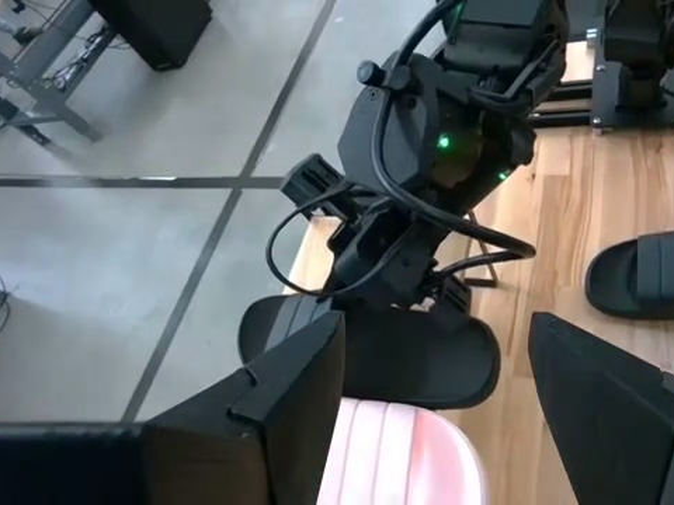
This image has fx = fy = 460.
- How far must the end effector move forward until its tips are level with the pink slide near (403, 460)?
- That'd be 15.8 centimetres.
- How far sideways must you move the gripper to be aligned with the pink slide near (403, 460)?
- 1.1 centimetres to the left, more or less.
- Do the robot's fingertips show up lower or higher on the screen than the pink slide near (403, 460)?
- In the shot, the robot's fingertips appear higher than the pink slide near (403, 460).
